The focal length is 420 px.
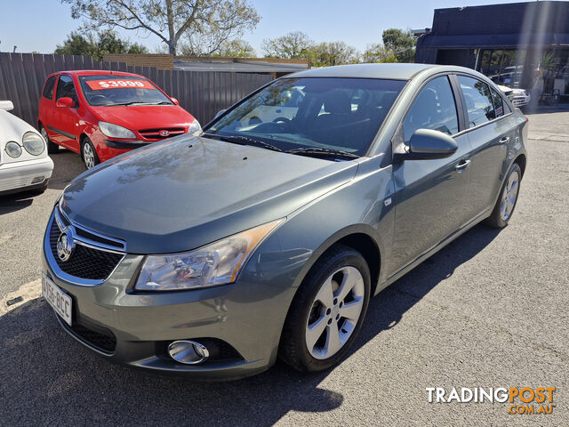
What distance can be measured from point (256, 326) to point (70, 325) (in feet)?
3.04

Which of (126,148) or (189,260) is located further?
(126,148)

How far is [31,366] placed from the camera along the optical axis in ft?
7.39

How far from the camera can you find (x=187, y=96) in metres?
11.5

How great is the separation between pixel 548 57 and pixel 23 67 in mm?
26413

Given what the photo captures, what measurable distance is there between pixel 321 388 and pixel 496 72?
28.0 meters

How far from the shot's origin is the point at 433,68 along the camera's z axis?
3.18 metres

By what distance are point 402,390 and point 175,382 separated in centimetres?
118

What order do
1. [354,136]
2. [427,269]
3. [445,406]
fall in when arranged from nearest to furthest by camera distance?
[445,406] → [354,136] → [427,269]

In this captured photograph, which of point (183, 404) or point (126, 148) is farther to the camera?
point (126, 148)

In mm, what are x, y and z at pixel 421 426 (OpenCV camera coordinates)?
(641, 994, 1951)

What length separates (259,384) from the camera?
219 centimetres

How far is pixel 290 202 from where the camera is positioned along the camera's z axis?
200 centimetres

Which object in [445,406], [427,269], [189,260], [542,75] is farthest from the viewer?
[542,75]

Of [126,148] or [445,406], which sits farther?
[126,148]

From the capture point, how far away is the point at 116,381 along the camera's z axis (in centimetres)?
217

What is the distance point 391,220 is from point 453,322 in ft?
2.97

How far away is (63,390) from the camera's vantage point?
2104 millimetres

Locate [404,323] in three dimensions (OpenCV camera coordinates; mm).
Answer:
(796, 725, 2760)

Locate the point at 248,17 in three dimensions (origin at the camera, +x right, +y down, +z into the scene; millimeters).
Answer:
(-3116, -16965, 36156)

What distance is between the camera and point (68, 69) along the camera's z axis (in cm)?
951

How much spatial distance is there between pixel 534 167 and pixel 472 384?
6.66 metres

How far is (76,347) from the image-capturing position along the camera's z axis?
242 centimetres
